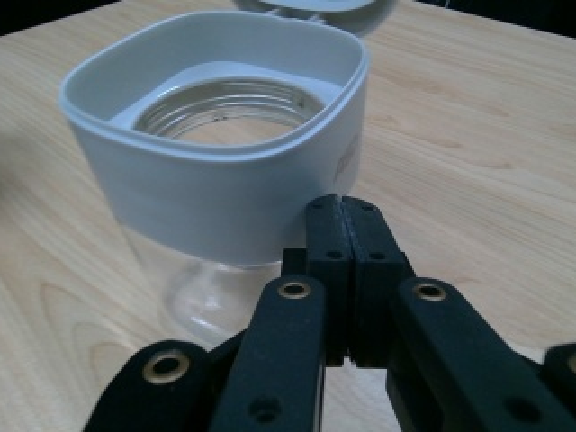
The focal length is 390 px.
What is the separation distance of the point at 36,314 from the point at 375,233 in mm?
168

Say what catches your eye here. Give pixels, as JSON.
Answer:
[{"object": "grey collar", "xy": [222, 193]}]

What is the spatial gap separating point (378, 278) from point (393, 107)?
0.242 meters

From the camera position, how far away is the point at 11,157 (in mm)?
263

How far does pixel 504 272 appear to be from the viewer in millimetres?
188

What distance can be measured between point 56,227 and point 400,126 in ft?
0.735

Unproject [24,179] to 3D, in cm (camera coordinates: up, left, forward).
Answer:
(2.3, 16.2, 24.8)

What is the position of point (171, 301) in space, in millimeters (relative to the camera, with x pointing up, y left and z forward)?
(-40, 53, 184)

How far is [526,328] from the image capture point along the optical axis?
0.549 feet

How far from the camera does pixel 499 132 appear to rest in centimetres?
26.7

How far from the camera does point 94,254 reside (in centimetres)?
20.5

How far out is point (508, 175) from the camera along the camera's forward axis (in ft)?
0.773

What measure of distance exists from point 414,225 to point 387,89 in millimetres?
146

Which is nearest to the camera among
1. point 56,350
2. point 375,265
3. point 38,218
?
point 375,265

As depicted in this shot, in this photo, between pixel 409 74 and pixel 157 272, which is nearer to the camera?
pixel 157 272

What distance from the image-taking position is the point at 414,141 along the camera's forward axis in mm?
262

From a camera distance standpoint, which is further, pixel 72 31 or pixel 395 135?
pixel 72 31

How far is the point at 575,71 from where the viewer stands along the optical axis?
12.74 inches
